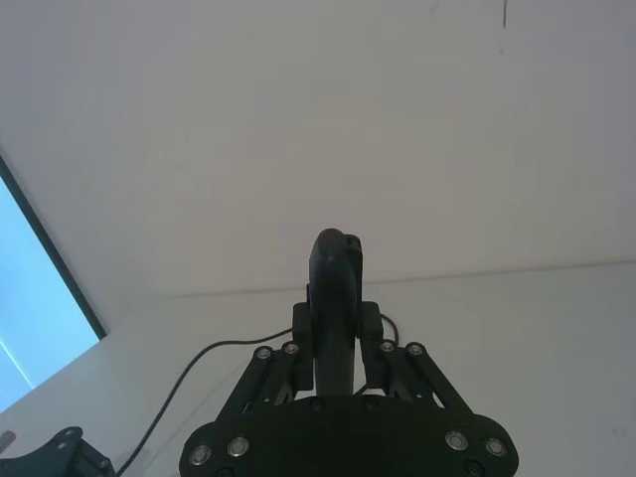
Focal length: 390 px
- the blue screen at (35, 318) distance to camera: 119.0 centimeters
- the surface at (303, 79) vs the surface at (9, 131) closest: The surface at (303, 79)
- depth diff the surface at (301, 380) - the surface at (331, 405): 3.7 centimeters
